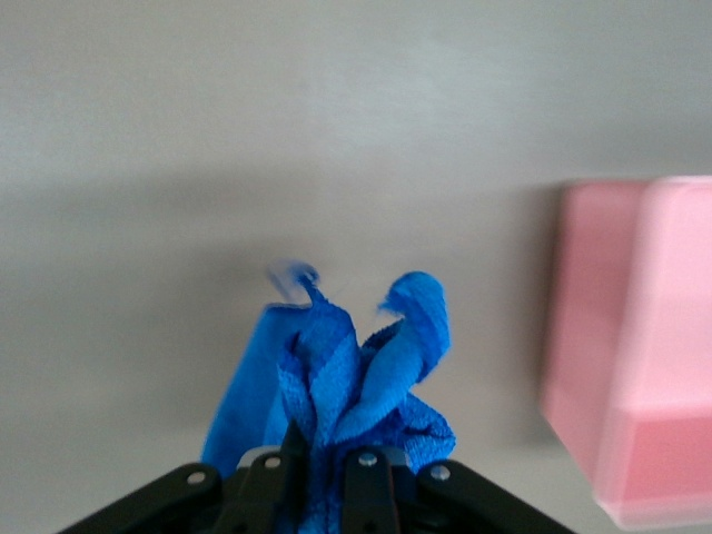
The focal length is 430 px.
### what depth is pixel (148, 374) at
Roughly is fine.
Its depth is about 13 in.

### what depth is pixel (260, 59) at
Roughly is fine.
Its depth is about 11 in.

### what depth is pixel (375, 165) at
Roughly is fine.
Its depth is about 12 in.

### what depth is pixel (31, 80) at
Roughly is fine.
Its depth is about 10 in.

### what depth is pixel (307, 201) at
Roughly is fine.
Its depth is about 12 in.

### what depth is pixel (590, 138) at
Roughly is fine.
Its depth is about 12 in.

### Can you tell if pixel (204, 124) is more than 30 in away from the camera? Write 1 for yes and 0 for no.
0

